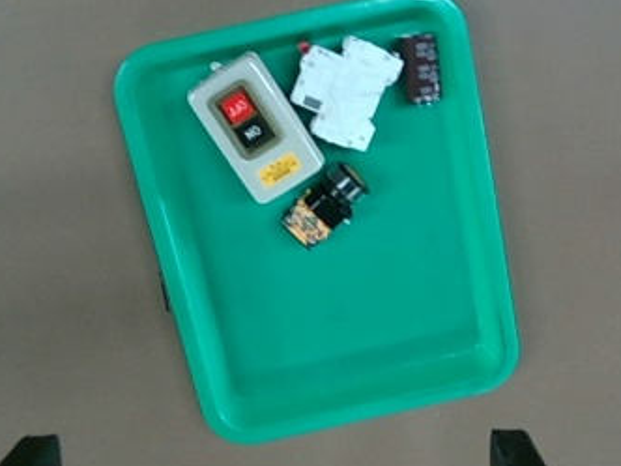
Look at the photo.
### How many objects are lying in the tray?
There are four objects in the tray.

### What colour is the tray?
The tray is green.

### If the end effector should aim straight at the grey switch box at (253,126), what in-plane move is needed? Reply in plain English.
Translate 0.041m left and 0.064m up.

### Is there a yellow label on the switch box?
Yes, there is.

